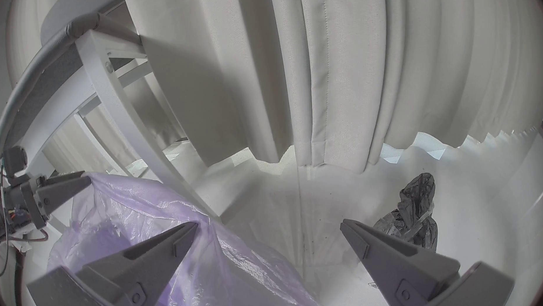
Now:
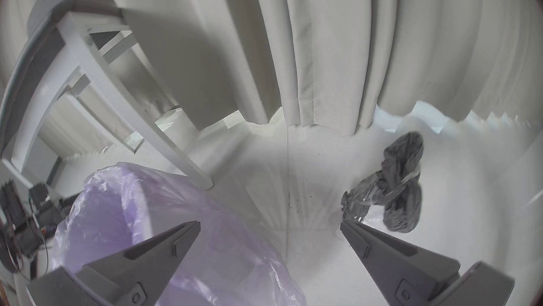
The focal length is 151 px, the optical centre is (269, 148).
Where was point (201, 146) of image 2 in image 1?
[209, 182]
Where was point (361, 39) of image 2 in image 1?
[374, 87]
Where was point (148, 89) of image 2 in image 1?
[157, 119]
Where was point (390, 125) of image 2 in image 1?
[393, 157]
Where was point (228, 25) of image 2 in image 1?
[249, 68]
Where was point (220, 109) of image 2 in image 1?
[229, 146]
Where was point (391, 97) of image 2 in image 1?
[395, 133]
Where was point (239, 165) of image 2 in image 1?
[249, 204]
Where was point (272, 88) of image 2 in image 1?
[285, 129]
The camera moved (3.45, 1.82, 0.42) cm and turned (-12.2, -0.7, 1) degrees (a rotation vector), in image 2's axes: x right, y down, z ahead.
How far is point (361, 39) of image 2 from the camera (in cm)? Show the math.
Match in image 1: (374, 87)
Lens distortion: too large to triangulate
Estimated depth ~ 17.2 cm
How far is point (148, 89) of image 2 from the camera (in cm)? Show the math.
Match in image 1: (157, 119)
Lens distortion: too large to triangulate
Estimated depth ~ 50.3 cm
